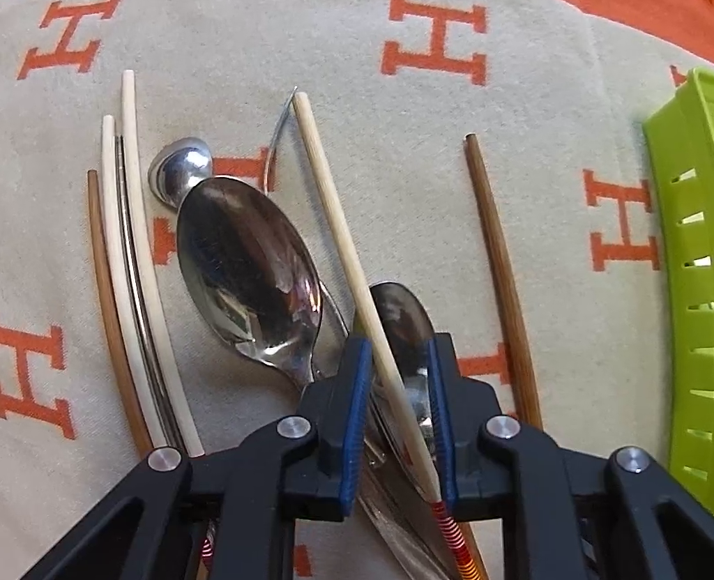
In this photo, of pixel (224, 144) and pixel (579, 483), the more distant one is pixel (224, 144).
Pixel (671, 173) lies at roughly 15.2 centimetres from the camera.
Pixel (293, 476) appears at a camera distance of 7.5 centimetres.
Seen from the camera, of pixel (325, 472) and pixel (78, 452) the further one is pixel (78, 452).
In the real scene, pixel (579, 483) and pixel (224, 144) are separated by 14.4 centimetres, point to point.
